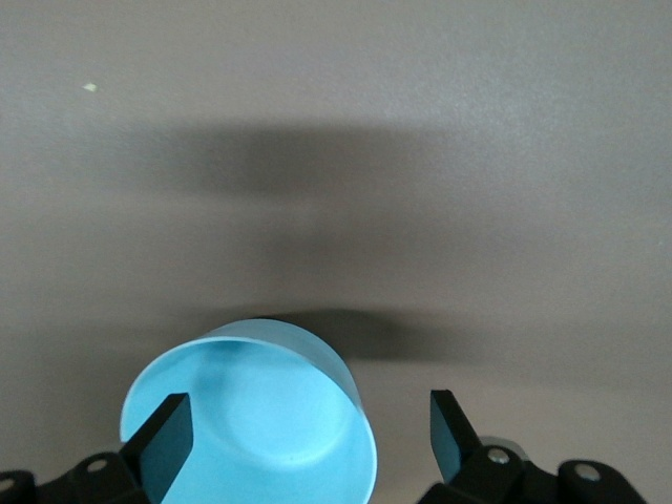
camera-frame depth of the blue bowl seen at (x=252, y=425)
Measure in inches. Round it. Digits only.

9

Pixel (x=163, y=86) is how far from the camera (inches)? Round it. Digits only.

8

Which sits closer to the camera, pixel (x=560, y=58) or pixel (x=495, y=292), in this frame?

pixel (x=560, y=58)

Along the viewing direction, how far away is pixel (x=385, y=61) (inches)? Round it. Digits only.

7

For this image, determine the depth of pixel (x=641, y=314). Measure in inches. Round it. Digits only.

8

